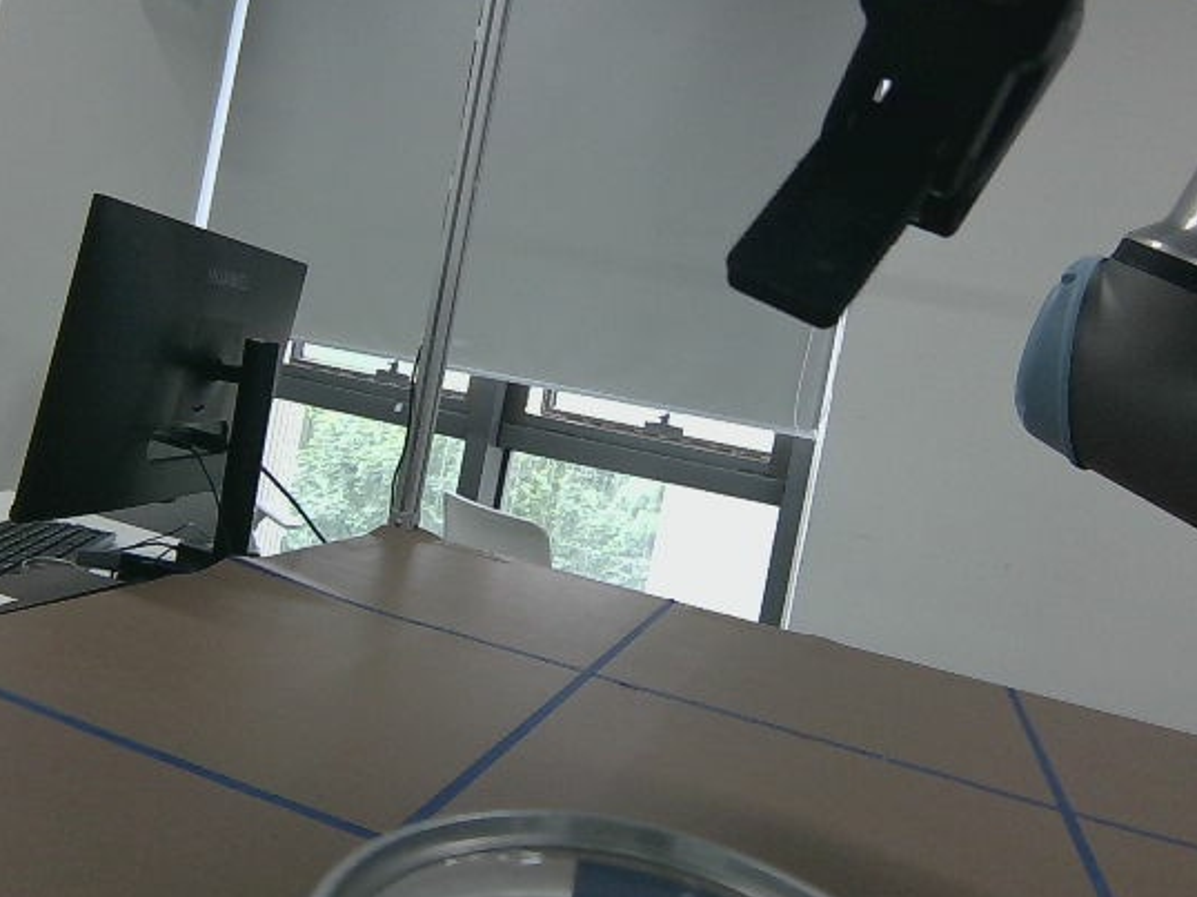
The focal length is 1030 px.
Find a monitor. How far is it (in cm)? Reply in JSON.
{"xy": [159, 390], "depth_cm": 112.6}
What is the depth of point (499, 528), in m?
2.16
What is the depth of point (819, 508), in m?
2.33
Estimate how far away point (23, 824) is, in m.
0.51
